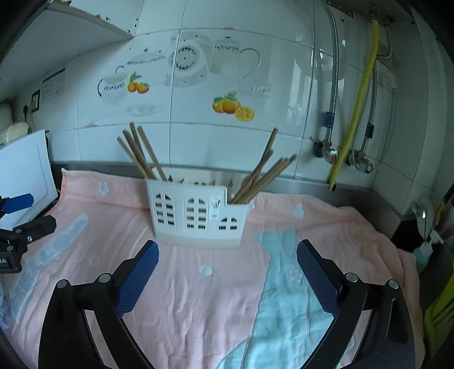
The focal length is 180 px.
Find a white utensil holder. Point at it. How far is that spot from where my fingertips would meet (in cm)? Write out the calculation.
Where the fingertips would meet: at (227, 241), depth: about 12.9 cm
White utensil holder: at (191, 212), depth: about 31.0 cm
Ahead = object depth - fingertip depth = 31.0 - 12.9 = 18.1 cm
Right of the fingertips: about -6.3 cm
Down from the fingertips: about -0.3 cm
Distance = sqrt(ahead^2 + right^2 + down^2) = sqrt(18.1^2 + (-6.3)^2 + (-0.3)^2) = 19.2 cm
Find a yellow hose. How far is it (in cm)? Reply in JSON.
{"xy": [342, 154], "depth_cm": 39.3}
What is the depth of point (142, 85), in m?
0.331
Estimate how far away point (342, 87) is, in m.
0.319
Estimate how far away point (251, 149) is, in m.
0.416
